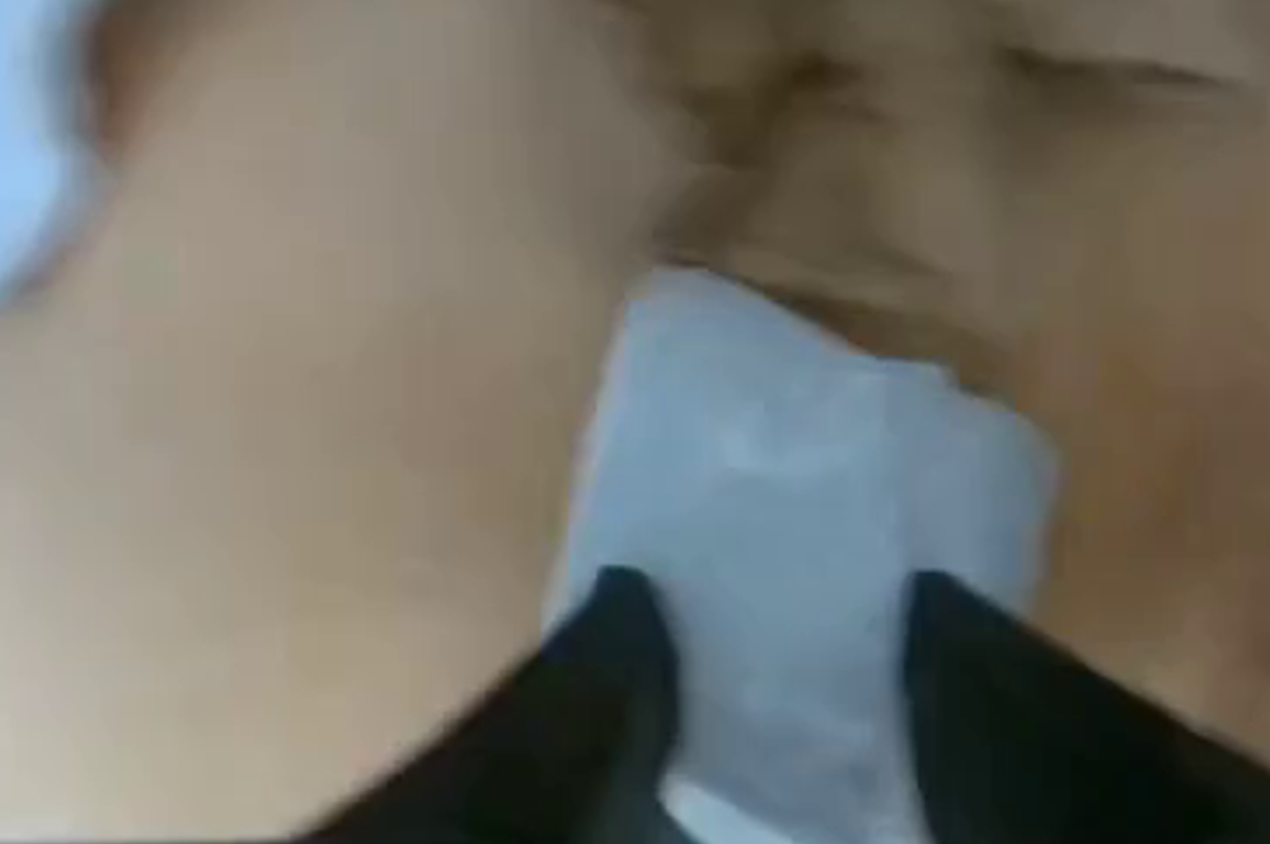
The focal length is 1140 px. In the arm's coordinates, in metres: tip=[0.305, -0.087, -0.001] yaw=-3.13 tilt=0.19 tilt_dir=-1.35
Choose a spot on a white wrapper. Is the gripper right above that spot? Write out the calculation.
White wrapper: pixel (769, 514)
Going straight down, the gripper lands at: (795, 635)
Gap right in the picture ≈ -0.003 m
Gap up in the picture ≈ 0.014 m
Picture right, in the arm's axes = (cos(yaw), sin(yaw)) = (cos(-3.13), sin(-3.13)) = (-1.000, -0.012)
Picture up, in the arm's axes = (-sin(yaw), cos(yaw)) = (0.012, -1.000)
Move = gap right × picture right + gap up × picture up = -0.003 × (-1.000, -0.012) + 0.014 × (0.012, -1.000) = (0.003, -0.014) m
New position = tip + move = (0.305, -0.087) + (0.003, -0.014) = (0.308, -0.101) m
Distance to move = √(0.003² + (-0.014)²) = 0.014 m
Lined up (within 0.02 m)? 0.014 < 0.02, so yes
